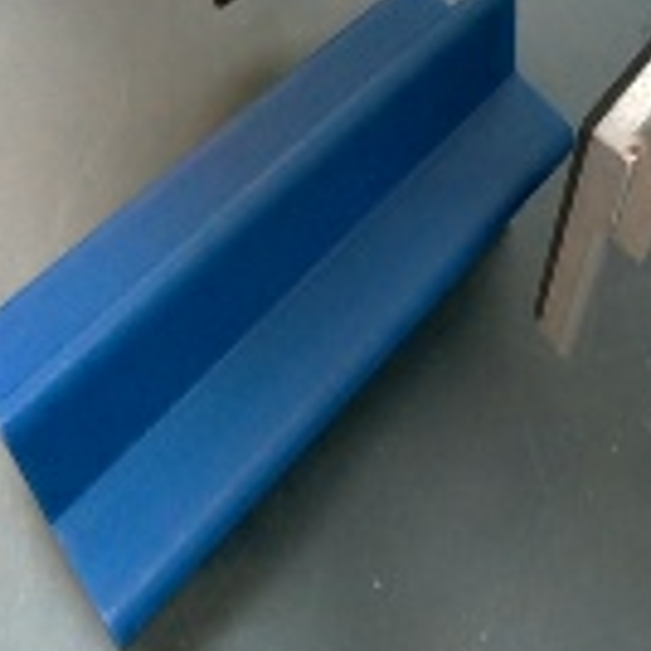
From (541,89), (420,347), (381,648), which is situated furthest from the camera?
(541,89)

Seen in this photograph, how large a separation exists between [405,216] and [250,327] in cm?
3.0

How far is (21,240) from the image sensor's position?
154 millimetres

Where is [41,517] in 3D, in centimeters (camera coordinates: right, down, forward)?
(-4.8, 2.4, 13.3)

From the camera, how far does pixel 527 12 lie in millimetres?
188

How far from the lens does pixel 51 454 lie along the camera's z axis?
0.328ft

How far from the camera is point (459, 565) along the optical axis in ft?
0.436

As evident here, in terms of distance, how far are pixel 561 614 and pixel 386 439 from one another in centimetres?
3.8

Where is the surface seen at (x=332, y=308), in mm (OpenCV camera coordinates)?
(1, -2, 118)

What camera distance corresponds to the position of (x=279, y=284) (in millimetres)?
117

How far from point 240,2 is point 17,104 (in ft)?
0.180

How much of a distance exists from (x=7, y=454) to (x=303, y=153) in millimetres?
68

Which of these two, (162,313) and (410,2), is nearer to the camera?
(162,313)

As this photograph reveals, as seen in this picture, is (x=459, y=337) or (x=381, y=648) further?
(x=459, y=337)

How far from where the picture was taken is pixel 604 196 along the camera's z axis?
4.50 inches

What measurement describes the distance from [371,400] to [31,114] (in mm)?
89

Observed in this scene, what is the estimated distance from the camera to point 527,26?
0.611ft

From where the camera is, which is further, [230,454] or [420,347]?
[420,347]

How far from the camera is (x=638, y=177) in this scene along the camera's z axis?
0.110 meters

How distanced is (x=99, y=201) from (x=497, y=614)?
0.099m

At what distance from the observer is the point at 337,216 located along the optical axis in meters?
0.121

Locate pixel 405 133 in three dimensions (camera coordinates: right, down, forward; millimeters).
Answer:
(14, -24, 125)

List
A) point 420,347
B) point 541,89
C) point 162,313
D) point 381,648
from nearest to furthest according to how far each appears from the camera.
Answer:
point 162,313, point 381,648, point 420,347, point 541,89
